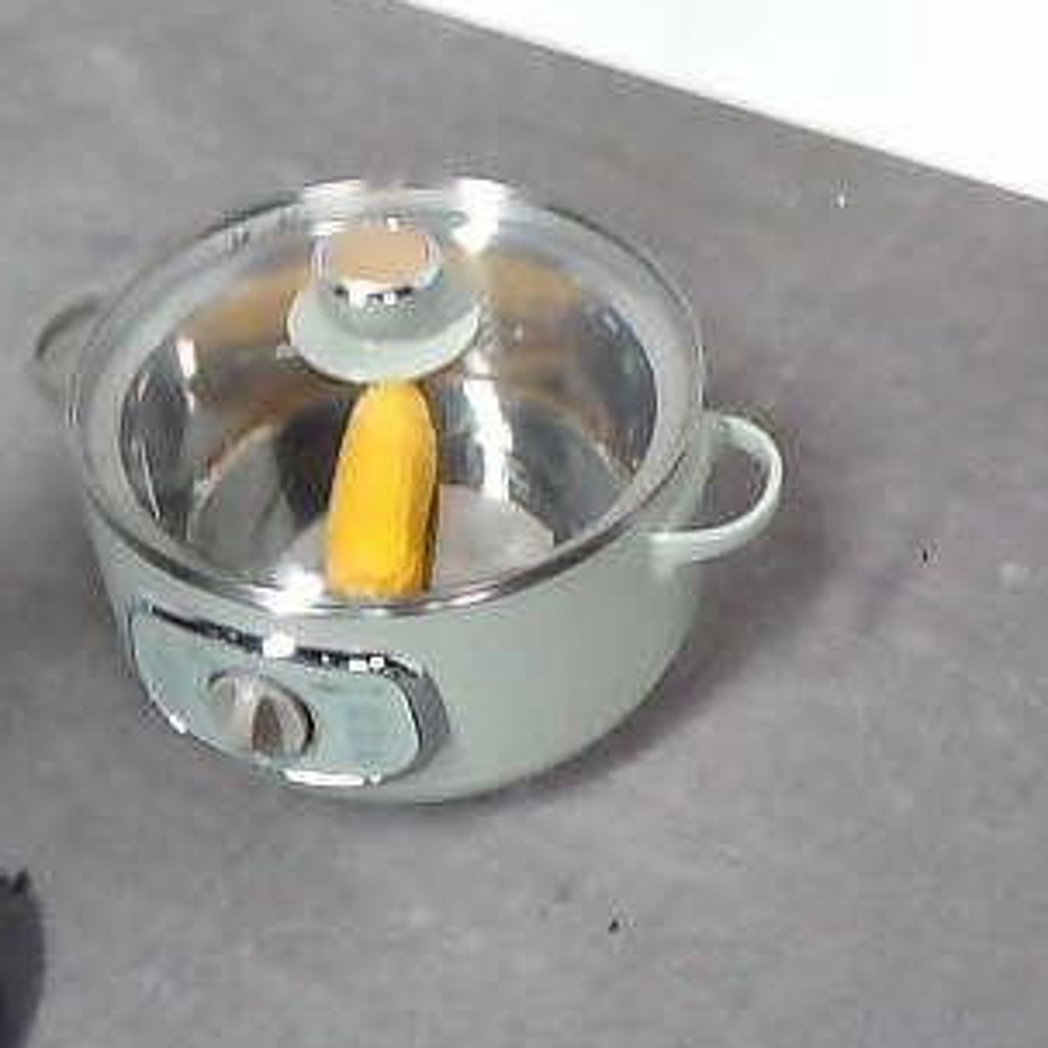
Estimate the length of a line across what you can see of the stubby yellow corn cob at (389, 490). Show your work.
Real span ≈ 4.4 cm
Endpoints: (332, 485), (438, 496)
Span in the image = sqrt((438 - 332)^2 + (496 - 485)^2) = 107 px
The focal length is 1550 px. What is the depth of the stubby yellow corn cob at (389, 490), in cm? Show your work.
Depth = focal length * real span / span in the image = 1550 * 4.4 / 107 = 63.7 cm
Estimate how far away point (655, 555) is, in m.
0.556
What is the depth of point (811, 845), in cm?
61.6
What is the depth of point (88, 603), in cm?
69.0
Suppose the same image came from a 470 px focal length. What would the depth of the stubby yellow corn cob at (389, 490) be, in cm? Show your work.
Depth = focal length * real span / span in the image = 470 * 4.4 / 107 = 19.3 cm
